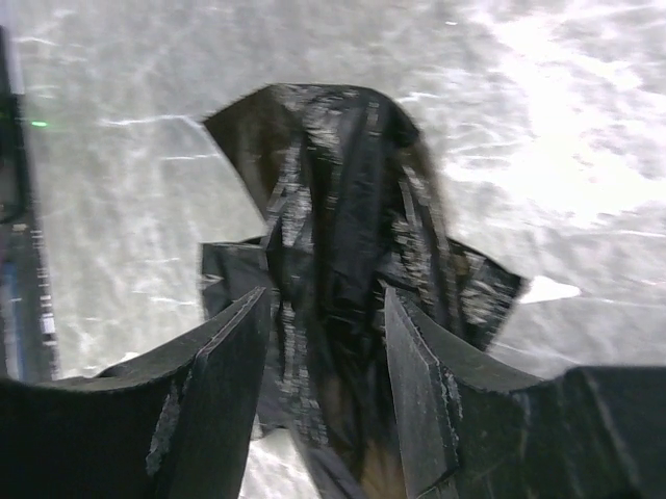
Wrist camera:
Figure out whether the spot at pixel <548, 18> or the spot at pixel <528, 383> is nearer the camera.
That's the spot at pixel <528, 383>.
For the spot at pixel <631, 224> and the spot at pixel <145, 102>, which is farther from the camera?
The spot at pixel <145, 102> is further.
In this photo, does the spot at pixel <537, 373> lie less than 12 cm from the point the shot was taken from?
no
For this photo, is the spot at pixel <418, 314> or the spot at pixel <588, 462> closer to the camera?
The spot at pixel <588, 462> is closer to the camera.
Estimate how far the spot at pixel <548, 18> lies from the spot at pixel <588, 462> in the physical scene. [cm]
It comes to 19.8 cm.
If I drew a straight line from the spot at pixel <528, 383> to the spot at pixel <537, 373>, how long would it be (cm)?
~13.7 cm
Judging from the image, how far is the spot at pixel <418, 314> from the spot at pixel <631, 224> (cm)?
Roughly 11.0 cm.
